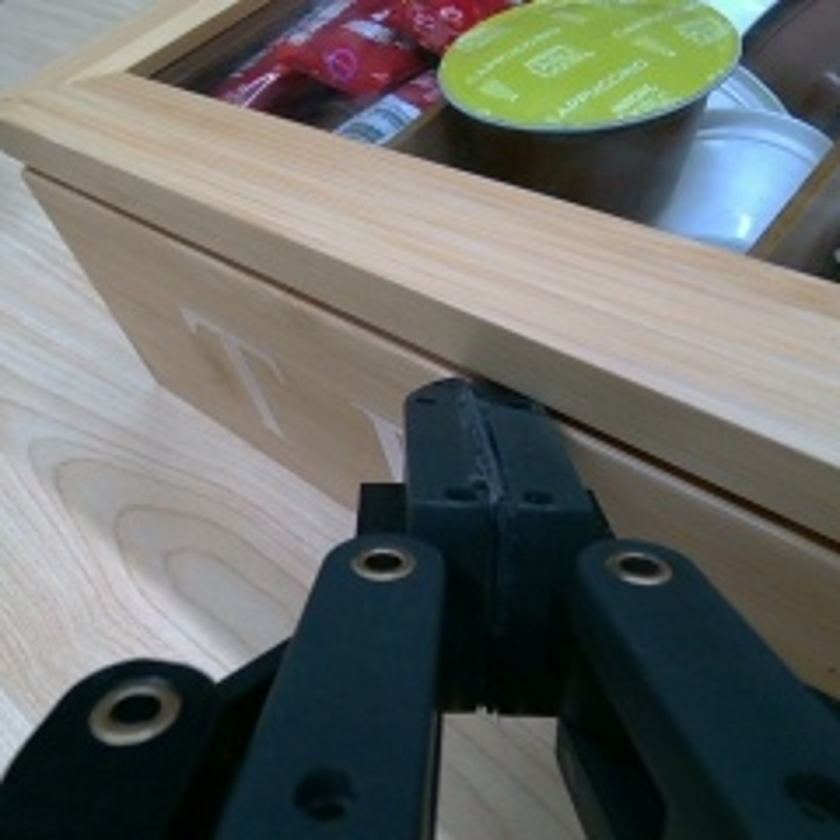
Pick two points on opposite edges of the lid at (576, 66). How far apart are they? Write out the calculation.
Actual span: about 5.1 cm
Endpoints: (442, 71), (736, 62)
Apparent span = sqrt((736 - 442)^2 + (71 - 62)^2) = 294 px
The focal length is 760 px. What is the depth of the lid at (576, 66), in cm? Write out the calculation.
Depth = focal length * actual span / apparent span = 760 * 5.1 / 294 = 13.2 cm
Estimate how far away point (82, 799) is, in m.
0.050
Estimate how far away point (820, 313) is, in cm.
8.4
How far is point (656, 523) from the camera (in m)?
0.086
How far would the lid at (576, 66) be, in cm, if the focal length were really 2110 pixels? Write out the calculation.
Depth = focal length * actual span / apparent span = 2110 * 5.1 / 294 = 36.6 cm
